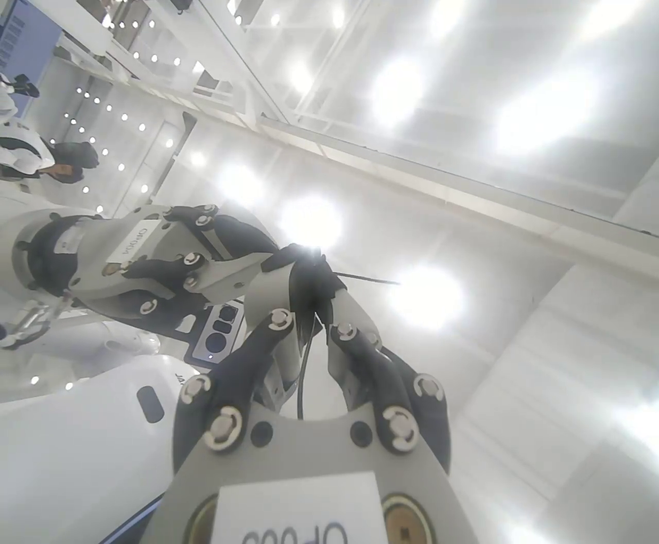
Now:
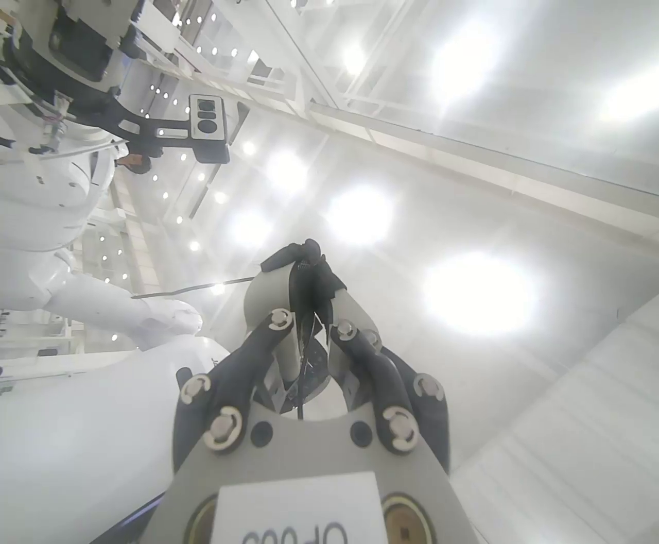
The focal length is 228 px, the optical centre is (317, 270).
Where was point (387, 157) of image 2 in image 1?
[338, 171]
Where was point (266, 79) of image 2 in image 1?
[213, 90]
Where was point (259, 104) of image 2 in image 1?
[207, 115]
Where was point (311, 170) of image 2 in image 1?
[265, 182]
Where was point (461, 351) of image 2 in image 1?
[416, 346]
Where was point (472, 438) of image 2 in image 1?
hidden
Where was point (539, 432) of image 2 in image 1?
[485, 411]
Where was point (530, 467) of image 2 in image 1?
[481, 444]
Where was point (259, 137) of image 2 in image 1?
[209, 148]
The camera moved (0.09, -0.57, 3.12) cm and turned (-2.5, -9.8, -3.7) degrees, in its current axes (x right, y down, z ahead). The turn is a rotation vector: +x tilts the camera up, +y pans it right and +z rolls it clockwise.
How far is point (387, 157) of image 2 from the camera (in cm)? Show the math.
Match in image 1: (338, 171)
Lens distortion: small
Without the rotation = (338, 171) rotated by (2.5, 9.8, 3.7) degrees = (386, 158)
Disparity in x = 386 − 387 = -1 px, too small to triangulate
Estimated depth ≈ 447.0 cm
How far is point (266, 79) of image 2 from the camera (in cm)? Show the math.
Match in image 1: (213, 90)
Lens distortion: small
Without the rotation = (213, 90) rotated by (2.5, 9.8, 3.7) degrees = (266, 79)
Disparity in x = 266 − 266 = 0 px, too small to triangulate
Estimated depth ≈ 531.0 cm
